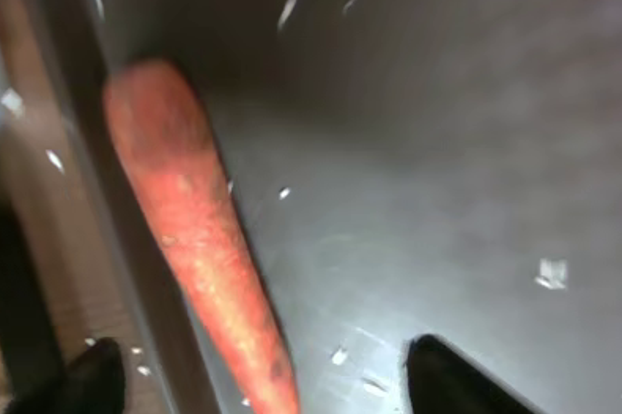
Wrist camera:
How far apart sideways are the gripper tips and the orange carrot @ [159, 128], and in what direction?
A) 29 mm left
B) 29 mm right
A

I need the approach-axis distance from the fingertips to the orange carrot.
A) 33 mm
B) 125 mm
C) 244 mm
D) 64 mm
D

